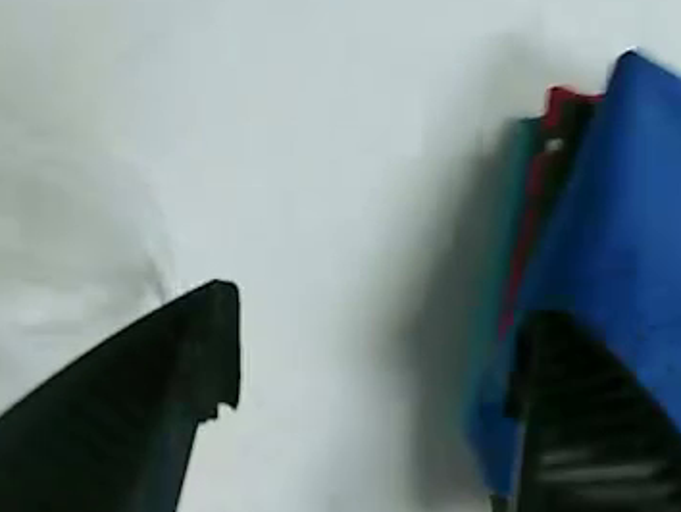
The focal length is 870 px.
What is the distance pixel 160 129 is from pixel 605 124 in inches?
5.77

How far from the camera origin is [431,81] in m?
0.313

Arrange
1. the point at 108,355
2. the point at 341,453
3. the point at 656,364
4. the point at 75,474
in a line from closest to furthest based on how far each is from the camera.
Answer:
the point at 75,474 → the point at 108,355 → the point at 656,364 → the point at 341,453

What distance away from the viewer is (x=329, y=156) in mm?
305

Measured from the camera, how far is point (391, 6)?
12.39 inches

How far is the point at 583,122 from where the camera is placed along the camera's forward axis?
0.273m

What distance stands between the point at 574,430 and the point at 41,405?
62 millimetres

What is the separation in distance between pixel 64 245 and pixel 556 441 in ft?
0.738

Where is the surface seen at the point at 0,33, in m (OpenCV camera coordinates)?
(-0.120, -0.079, 0.297)

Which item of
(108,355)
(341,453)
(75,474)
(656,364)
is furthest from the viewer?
(341,453)

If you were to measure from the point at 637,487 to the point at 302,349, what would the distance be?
0.675ft

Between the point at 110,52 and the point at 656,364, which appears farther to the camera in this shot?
the point at 110,52

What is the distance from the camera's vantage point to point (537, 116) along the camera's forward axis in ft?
1.035

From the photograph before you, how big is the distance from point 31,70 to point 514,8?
177mm

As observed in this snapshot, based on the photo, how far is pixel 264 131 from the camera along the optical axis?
303 millimetres

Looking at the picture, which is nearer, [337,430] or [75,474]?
[75,474]

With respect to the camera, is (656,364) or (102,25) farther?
(102,25)

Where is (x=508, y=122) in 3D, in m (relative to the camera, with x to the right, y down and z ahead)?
(0.061, -0.048, 0.314)

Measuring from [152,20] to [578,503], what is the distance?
256 millimetres

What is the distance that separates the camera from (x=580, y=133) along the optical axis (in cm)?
27.1

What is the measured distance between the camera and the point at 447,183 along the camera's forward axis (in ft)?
1.011

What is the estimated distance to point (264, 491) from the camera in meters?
0.287

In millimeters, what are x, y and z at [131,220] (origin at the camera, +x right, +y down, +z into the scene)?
(-72, -12, 294)
